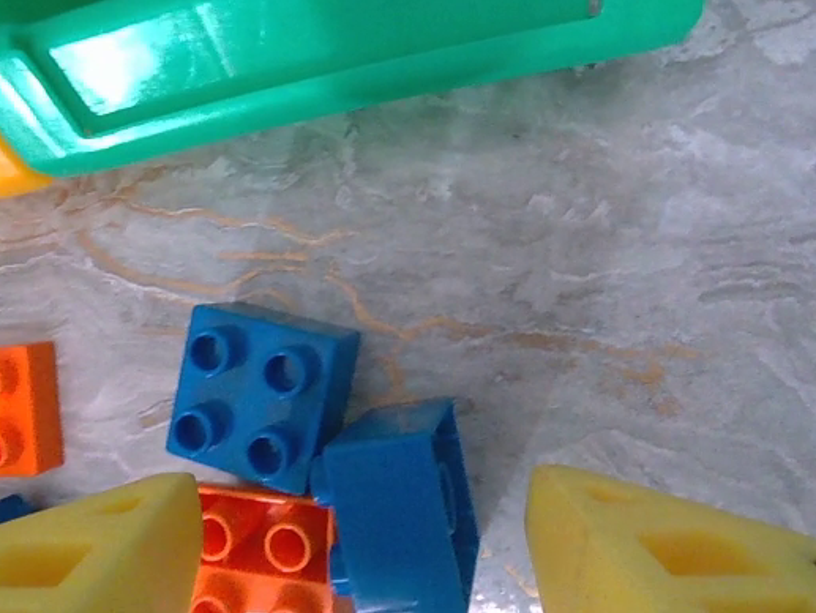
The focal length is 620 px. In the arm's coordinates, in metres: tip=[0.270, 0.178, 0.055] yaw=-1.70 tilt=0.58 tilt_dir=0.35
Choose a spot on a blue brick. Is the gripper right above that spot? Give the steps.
Blue brick: at (265, 375)
Going straight down, the gripper lands at: (380, 482)
Offset right in the image ≈ -0.023 m
Offset up in the image ≈ 0.017 m
Image right, in the arm's axes = (cos(yaw), sin(yaw)) = (cos(-1.70), sin(-1.70)) = (-0.129, -0.992)
Image up, in the arm's axes = (-sin(yaw), cos(yaw)) = (0.992, -0.129)
Move = offset right × image right + offset up × image up = -0.023 × (-0.129, -0.992) + 0.017 × (0.992, -0.129) = (0.020, 0.021) m
New position = tip + move = (0.270, 0.178) + (0.020, 0.021) = (0.290, 0.199) m
Length of the move = √(0.020² + 0.021²) = 0.029 m
Lined up (within 0.02 m)? 0.029 ≥ 0.02, so no
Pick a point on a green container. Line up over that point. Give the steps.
Green container: at (111, 51)
Going straight down, the gripper lands at: (380, 482)
Offset right in the image ≈ -0.039 m
Offset up in the image ≈ 0.073 m
Image right, in the arm's axes = (cos(yaw), sin(yaw)) = (cos(-1.70), sin(-1.70)) = (-0.129, -0.992)
Image up, in the arm's axes = (-sin(yaw), cos(yaw)) = (0.992, -0.129)
Move = offset right × image right + offset up × image up = -0.039 × (-0.129, -0.992) + 0.073 × (0.992, -0.129) = (0.077, 0.029) m
New position = tip + move = (0.270, 0.178) + (0.077, 0.029) = (0.347, 0.207) m
Length of the move = √(0.077² + 0.029²) = 0.082 m
Lined up before moving (within 0.02 m)? 0.082 ≥ 0.02, so no
